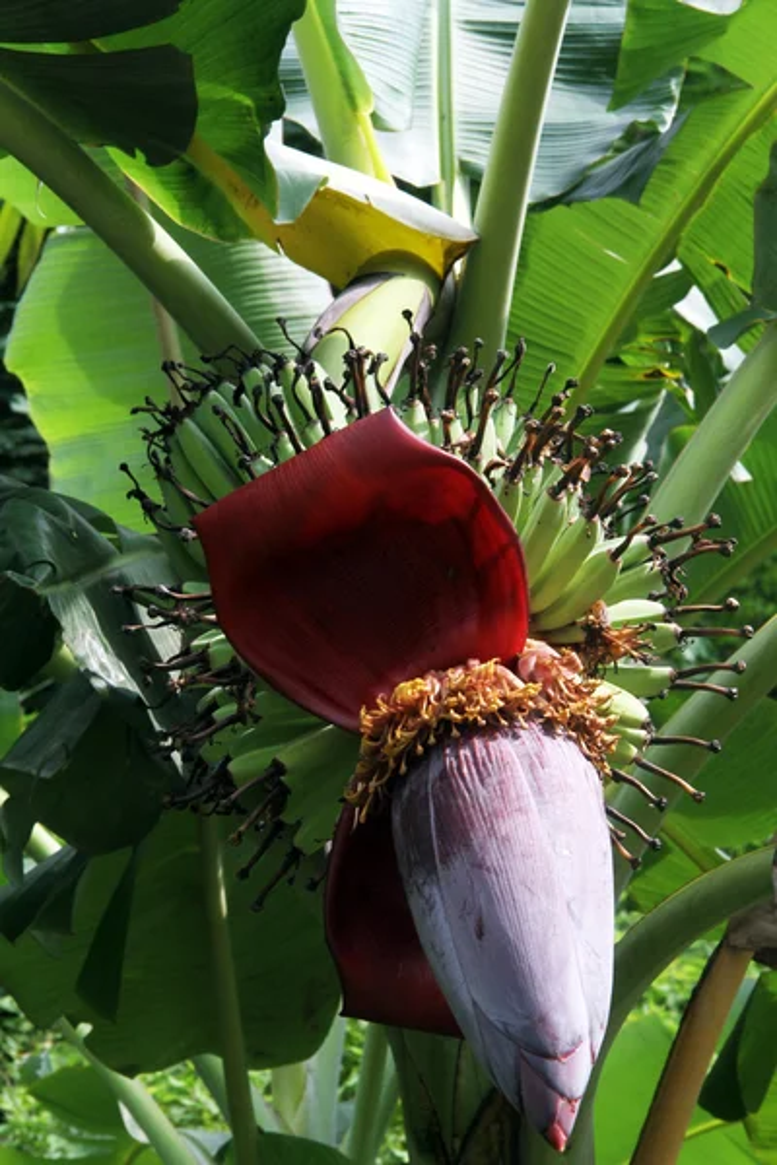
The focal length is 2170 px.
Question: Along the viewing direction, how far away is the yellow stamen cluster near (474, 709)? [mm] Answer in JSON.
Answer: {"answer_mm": 1104}

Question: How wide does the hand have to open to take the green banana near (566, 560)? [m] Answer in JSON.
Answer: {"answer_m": 0.018}

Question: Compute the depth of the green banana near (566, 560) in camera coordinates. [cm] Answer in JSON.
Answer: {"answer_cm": 118.8}

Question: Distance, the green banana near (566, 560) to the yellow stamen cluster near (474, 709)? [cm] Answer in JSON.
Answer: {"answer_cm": 12.5}

